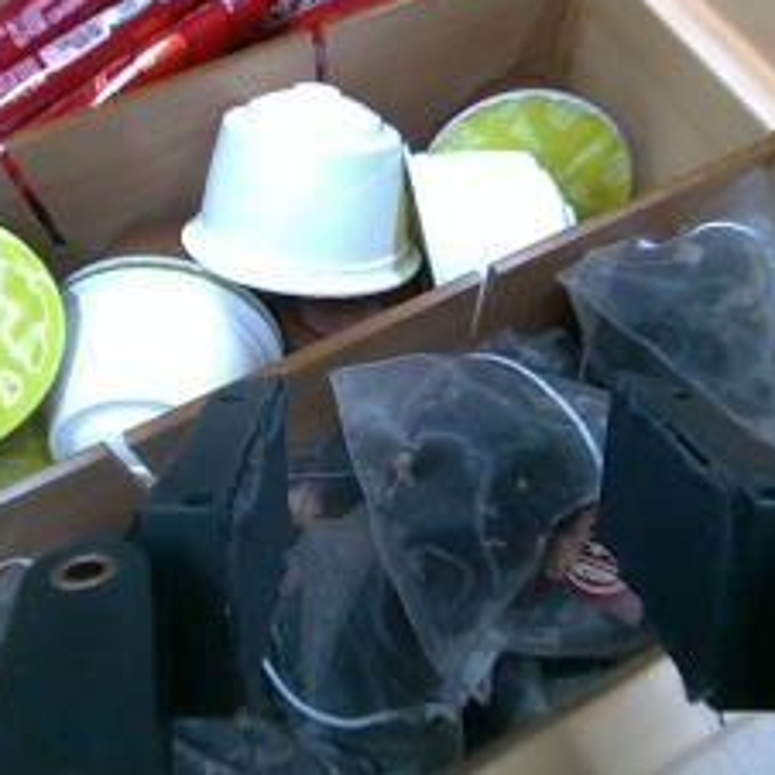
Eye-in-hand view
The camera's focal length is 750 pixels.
[INFO] gripper opening for the cup seen at (x=296, y=231): 4.2 centimeters.
[INFO] true distance the box seen at (x=738, y=66) to the cup seen at (x=296, y=231): 9.9 centimeters.
